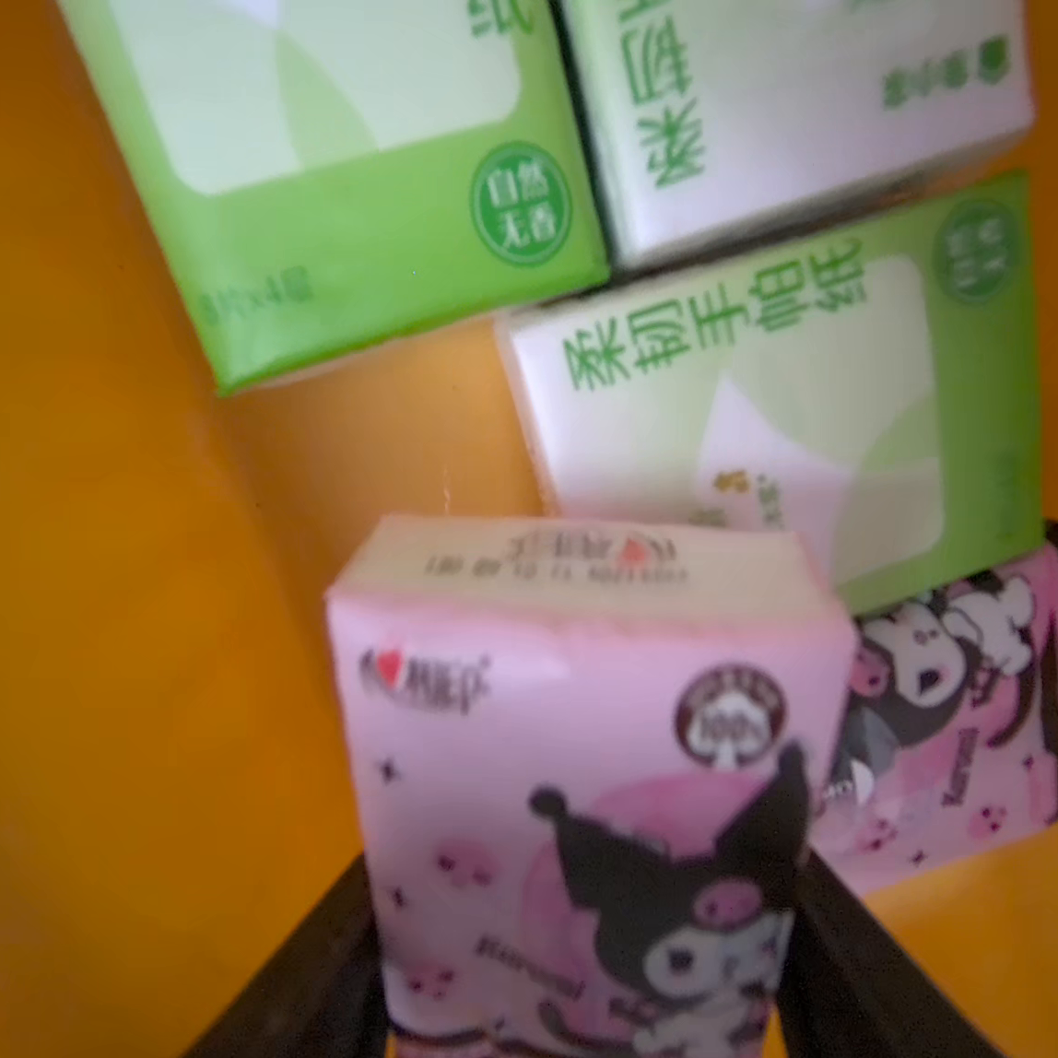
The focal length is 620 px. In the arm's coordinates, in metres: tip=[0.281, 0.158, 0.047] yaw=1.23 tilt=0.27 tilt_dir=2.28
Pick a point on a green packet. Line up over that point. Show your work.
Green packet: at (352, 151)
Where the gripper would land: (575, 901)
Offset right in the picture ≈ -0.028 m
Offset up in the picture ≈ 0.096 m
Picture right, in the arm's axes = (cos(yaw), sin(yaw)) = (cos(1.23), sin(1.23)) = (0.334, 0.942)
Picture up, in the arm's axes = (-sin(yaw), cos(yaw)) = (-0.942, 0.334)
Move = offset right · picture right + offset up · picture up = -0.028 · (0.334, 0.942) + 0.096 · (-0.942, 0.334) = (-0.100, 0.006) m
Target = tip + move = (0.281, 0.158) + (-0.100, 0.006) = (0.181, 0.164) m
Length of the move = √((-0.100)² + 0.006²) = 0.100 m
Already lined up (within 0.02 m)? 0.100 ≥ 0.02, so no
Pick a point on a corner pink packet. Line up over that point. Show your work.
Corner pink packet: at (530, 796)
Where the gripper would land: (575, 901)
Offset right in the picture ≈ -0.009 m
Offset up in the picture ≈ 0.031 m
Picture right, in the arm's axes = (cos(yaw), sin(yaw)) = (cos(1.23), sin(1.23)) = (0.334, 0.942)
Picture up, in the arm's axes = (-sin(yaw), cos(yaw)) = (-0.942, 0.334)
Move = offset right · picture right + offset up · picture up = -0.009 · (0.334, 0.942) + 0.031 · (-0.942, 0.334) = (-0.032, 0.002) m
Target = tip + move = (0.281, 0.158) + (-0.032, 0.002) = (0.249, 0.160) m
Length of the move = √((-0.032)² + 0.002²) = 0.032 m
Already lined up (within 0.02 m)? 0.032 ≥ 0.02, so no
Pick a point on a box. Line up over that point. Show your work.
Box: at (764, 109)
Where the gripper would land: (575, 901)
Offset right in the picture ≈ 0.022 m
Offset up in the picture ≈ 0.102 m
Picture right, in the arm's axes = (cos(yaw), sin(yaw)) = (cos(1.23), sin(1.23)) = (0.334, 0.942)
Picture up, in the arm's axes = (-sin(yaw), cos(yaw)) = (-0.942, 0.334)
Move = offset right · picture right + offset up · picture up = 0.022 · (0.334, 0.942) + 0.102 · (-0.942, 0.334) = (-0.089, 0.055) m
Target = tip + move = (0.281, 0.158) + (-0.089, 0.055) = (0.192, 0.213) m
Length of the move = √((-0.089)² + 0.055²) = 0.105 m
Already lined up (within 0.02 m)? 0.105 ≥ 0.02, so no
